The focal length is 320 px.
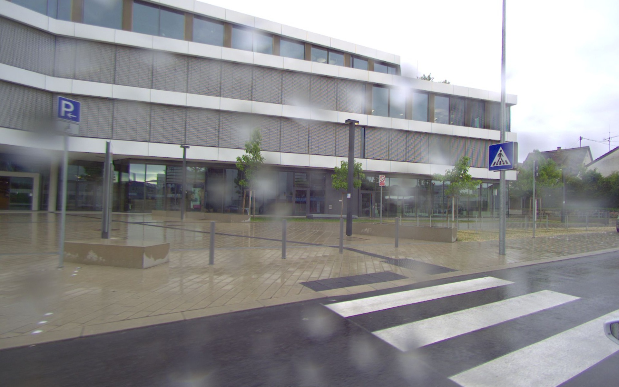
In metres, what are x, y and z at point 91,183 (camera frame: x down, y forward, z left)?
(-1.09, 29.56, 20.57)

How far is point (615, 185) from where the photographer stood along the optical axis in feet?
129

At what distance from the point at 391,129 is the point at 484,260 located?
26.5 metres

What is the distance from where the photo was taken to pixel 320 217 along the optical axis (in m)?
20.9

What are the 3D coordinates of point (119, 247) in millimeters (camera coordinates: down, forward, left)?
(1002, 6448, 3902)

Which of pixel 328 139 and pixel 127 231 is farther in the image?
pixel 328 139

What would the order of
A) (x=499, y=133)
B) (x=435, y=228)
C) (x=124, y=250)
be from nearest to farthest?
(x=124, y=250) < (x=435, y=228) < (x=499, y=133)

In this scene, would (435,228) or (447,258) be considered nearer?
(447,258)

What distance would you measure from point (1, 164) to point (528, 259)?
36.0m

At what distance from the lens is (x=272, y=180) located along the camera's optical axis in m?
71.6

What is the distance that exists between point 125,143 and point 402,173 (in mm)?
25655

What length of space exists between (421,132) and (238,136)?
18.9 meters

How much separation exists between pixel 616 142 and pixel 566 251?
168 feet

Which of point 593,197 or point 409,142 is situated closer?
point 409,142

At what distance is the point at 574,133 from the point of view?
26.6 ft

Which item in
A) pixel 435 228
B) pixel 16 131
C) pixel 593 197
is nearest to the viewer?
pixel 435 228

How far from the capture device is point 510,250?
9089 mm

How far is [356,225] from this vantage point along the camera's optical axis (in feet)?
44.3

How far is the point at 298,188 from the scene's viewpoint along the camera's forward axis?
37.7 m

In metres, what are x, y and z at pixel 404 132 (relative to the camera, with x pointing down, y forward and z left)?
(-6.26, 32.80, -9.52)

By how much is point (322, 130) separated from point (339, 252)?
900 inches

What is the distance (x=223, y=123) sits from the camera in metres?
27.6

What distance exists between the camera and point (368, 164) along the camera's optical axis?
31.1m
